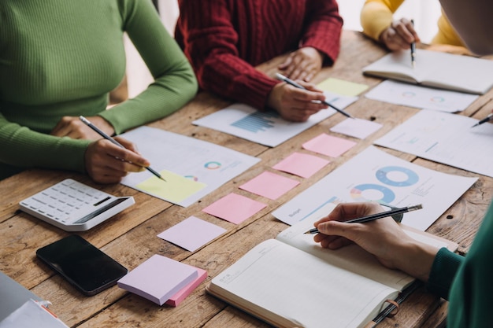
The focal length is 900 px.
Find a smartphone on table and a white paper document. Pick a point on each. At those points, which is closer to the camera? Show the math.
Smartphone on table: pixel (82, 264), depth ≈ 114.1 cm
White paper document: pixel (379, 187), depth ≈ 128.3 cm
Depths: 114.1 < 128.3
Answer: smartphone on table
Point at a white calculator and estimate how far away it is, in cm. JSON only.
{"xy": [74, 205], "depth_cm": 127.2}
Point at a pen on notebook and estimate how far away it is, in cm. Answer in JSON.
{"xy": [374, 216], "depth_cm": 111.7}
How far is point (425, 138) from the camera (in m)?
1.436
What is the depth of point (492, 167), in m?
1.335
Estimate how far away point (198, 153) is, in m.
1.424
